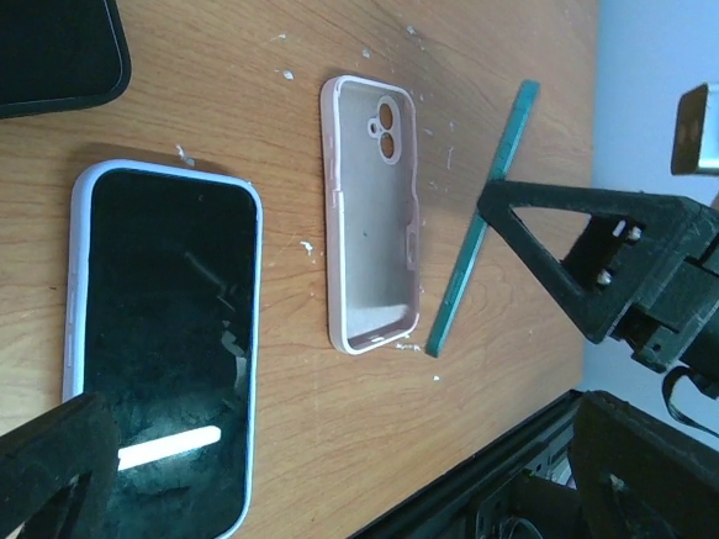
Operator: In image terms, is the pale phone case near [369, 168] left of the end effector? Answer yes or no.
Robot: No.
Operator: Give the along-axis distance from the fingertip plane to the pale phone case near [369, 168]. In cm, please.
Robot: Around 20.3 centimeters.
